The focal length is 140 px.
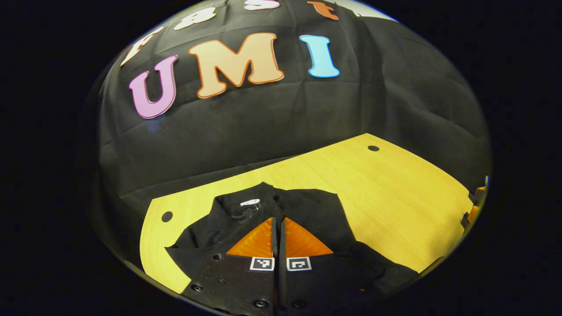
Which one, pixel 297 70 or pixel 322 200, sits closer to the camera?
pixel 322 200

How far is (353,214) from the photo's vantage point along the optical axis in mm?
258

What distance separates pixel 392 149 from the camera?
46.2 centimetres

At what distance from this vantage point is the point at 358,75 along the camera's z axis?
0.444 metres

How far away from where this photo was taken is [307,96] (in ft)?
1.722

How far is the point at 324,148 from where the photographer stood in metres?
0.546

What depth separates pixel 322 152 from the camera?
1.695 feet

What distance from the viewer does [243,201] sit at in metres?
0.329

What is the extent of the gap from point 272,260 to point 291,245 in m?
0.024

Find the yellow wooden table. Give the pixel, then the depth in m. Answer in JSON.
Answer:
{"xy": [395, 188], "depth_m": 0.284}

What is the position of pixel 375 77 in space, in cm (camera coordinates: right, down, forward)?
(44.2, -43.6, 42.1)

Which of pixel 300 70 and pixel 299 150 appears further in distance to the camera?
pixel 299 150

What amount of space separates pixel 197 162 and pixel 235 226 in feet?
1.257

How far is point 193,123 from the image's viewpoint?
1.421 feet

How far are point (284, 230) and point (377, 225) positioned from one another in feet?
0.803

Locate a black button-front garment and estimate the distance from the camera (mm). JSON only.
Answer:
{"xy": [320, 210], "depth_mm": 274}

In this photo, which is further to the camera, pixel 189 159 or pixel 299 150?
pixel 299 150

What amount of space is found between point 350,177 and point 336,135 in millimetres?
330

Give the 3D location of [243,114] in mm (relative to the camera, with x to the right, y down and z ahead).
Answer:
(-143, -192, 483)
